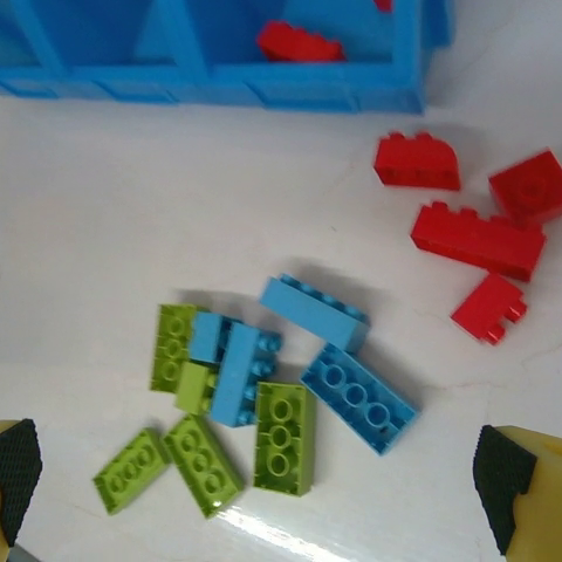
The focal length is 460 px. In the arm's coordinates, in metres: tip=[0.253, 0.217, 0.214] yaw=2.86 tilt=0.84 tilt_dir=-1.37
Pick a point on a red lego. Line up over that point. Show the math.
Red lego: at (495, 245)
Spot straight below the gripper: (408, 416)
Gap right in the picture ≈ 0.052 m
Gap up in the picture ≈ 0.086 m
Picture right, in the arm's axes = (cos(yaw), sin(yaw)) = (cos(2.86), sin(2.86)) = (-0.961, 0.278)
Picture up, in the arm's axes = (-sin(yaw), cos(yaw)) = (-0.278, -0.961)
Move = gap right * picture right + gap up * picture up = 0.052 * (-0.961, 0.278) + 0.086 * (-0.278, -0.961) = (-0.074, -0.068) m
New position = tip + move = (0.253, 0.217) + (-0.074, -0.068) = (0.179, 0.149) m
Length of the move = sqrt((-0.074)^2 + (-0.068)^2) = 0.100 m
Already lined up (within 0.02 m)? 0.100 >= 0.02, so no
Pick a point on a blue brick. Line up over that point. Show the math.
Blue brick: at (353, 391)
Spot straight below the gripper: (408, 416)
Gap right in the picture ≈ -0.031 m
Gap up in the picture ≈ 0.014 m
Picture right, in the arm's axes = (cos(yaw), sin(yaw)) = (cos(2.86), sin(2.86)) = (-0.961, 0.278)
Picture up, in the arm's axes = (-sin(yaw), cos(yaw)) = (-0.278, -0.961)
Move = gap right * picture right + gap up * picture up = -0.031 * (-0.961, 0.278) + 0.014 * (-0.278, -0.961) = (0.026, -0.022) m
New position = tip + move = (0.253, 0.217) + (0.026, -0.022) = (0.279, 0.195) m
Length of the move = sqrt(0.026^2 + (-0.022)^2) = 0.034 m
Already lined up (within 0.02 m)? 0.034 >= 0.02, so no
